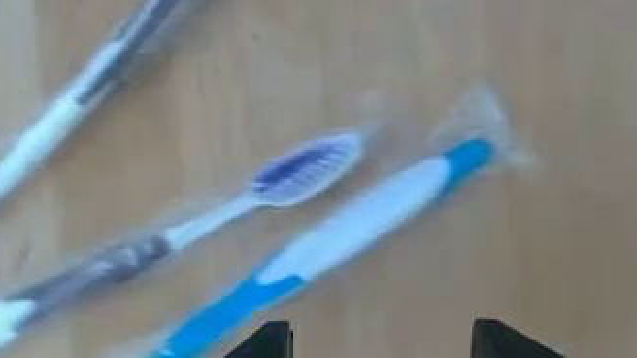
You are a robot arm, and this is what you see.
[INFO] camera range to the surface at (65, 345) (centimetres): 20.0
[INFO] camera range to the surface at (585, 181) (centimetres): 16.0
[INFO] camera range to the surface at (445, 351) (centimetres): 16.7
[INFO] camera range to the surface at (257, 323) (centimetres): 18.2
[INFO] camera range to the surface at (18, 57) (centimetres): 21.0
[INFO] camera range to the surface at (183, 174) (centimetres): 19.1
